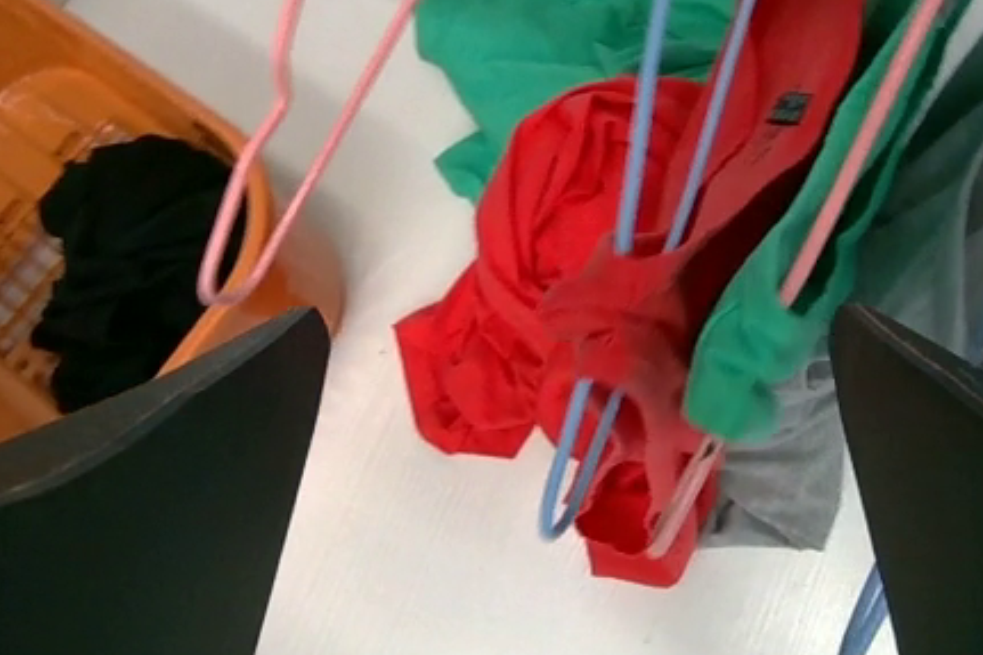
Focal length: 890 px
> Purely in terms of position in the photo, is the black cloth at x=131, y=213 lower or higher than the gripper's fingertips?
higher
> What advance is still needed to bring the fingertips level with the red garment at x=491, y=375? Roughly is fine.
roughly 20 cm
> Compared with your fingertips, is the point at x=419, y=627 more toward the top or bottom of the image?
bottom
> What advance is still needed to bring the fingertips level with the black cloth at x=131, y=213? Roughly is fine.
roughly 24 cm
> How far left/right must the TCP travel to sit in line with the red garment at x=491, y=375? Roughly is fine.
6 cm left
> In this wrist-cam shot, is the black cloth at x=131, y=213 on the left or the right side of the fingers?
left
